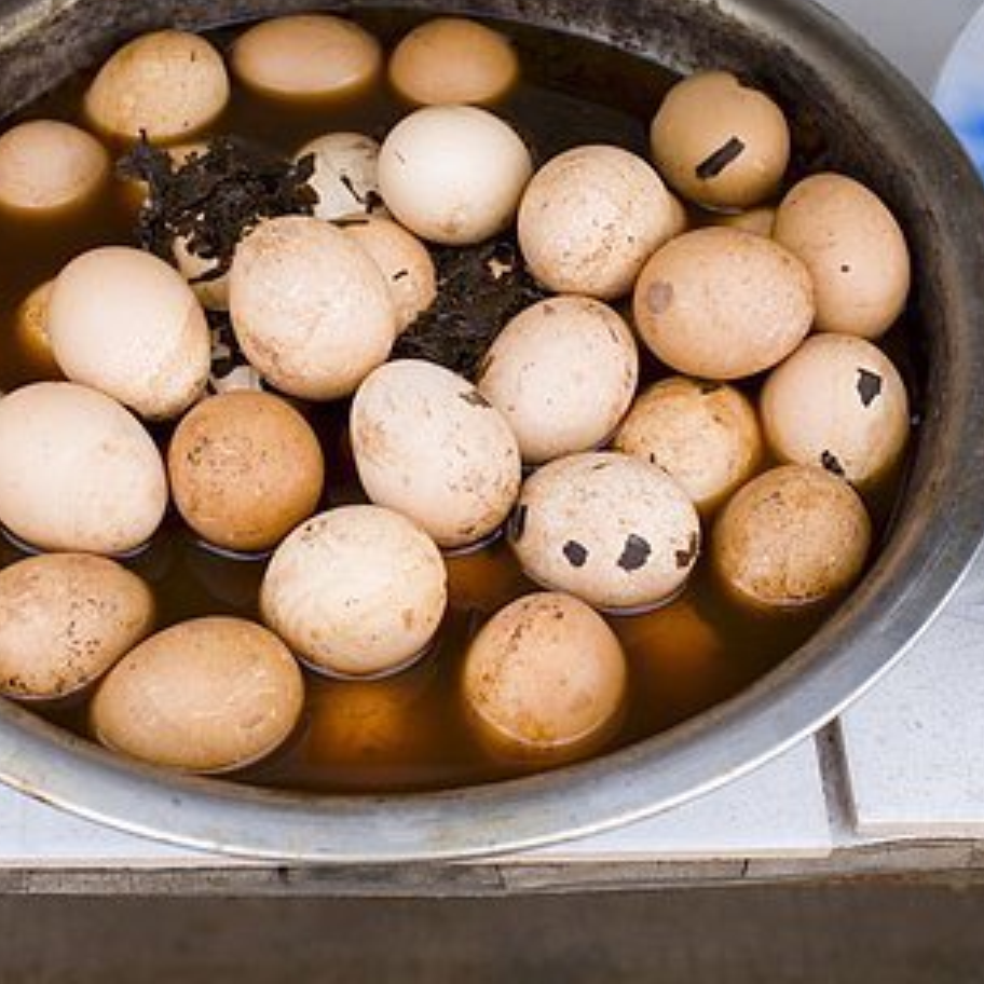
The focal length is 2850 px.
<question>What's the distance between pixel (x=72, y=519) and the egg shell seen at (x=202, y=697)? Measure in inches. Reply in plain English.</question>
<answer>The vector from pixel (x=72, y=519) to the egg shell seen at (x=202, y=697) has a length of 2.6in.</answer>
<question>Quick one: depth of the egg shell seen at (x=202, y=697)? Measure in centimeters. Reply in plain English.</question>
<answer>Relative to the camera, the egg shell seen at (x=202, y=697) sits at a depth of 73.6cm.</answer>
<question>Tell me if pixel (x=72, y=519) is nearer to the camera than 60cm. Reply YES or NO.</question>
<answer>NO.</answer>
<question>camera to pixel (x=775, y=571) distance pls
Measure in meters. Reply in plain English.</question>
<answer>In this image, the depth of pixel (x=775, y=571) is roughly 0.773m.</answer>
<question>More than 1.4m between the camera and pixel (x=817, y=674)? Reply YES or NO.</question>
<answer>NO.</answer>
